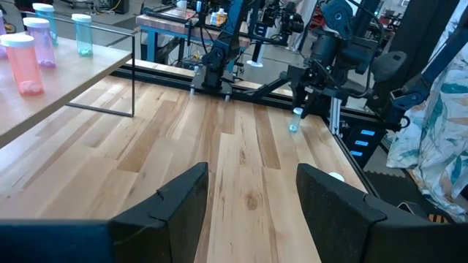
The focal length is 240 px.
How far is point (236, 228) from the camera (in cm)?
35.7
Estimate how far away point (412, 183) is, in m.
2.076
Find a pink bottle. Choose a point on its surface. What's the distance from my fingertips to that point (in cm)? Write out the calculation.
Where the fingertips would meet: at (257, 174), depth ≈ 11.0 cm
Pink bottle: at (18, 42), depth ≈ 24.7 cm
Forward = object depth - fingertip depth = 24.7 - 11.0 = 13.7 cm
Right of the fingertips ≈ -23.8 cm
Down from the fingertips ≈ -11.5 cm
Distance = sqrt(forward^2 + right^2 + down^2) = sqrt(13.7^2 + (-23.8)^2 + (-11.5)^2) = 29.8 cm
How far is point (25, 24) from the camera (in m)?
0.309
